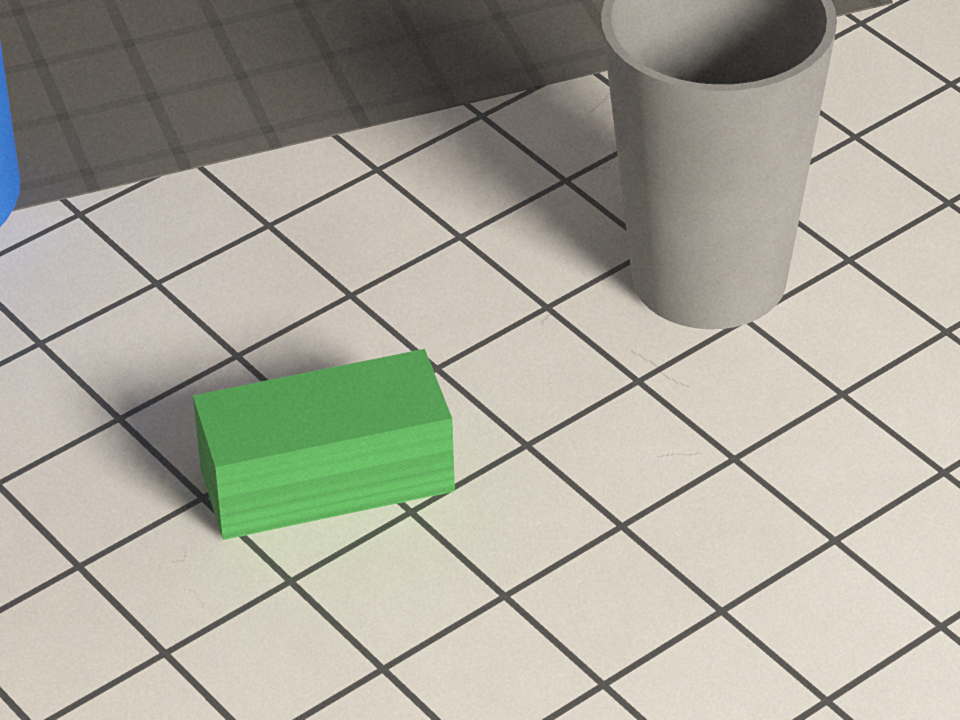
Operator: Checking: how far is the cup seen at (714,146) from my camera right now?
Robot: 40.4 inches.
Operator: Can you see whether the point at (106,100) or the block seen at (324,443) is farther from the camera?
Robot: The point at (106,100).
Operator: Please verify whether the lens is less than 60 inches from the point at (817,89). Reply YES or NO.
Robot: YES.
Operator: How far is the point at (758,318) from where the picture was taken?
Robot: 43.0 inches.
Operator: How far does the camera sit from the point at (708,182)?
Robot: 40.9 inches.
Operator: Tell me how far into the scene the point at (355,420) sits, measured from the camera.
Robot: 40.0 inches.
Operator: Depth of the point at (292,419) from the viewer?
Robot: 40.0 inches.
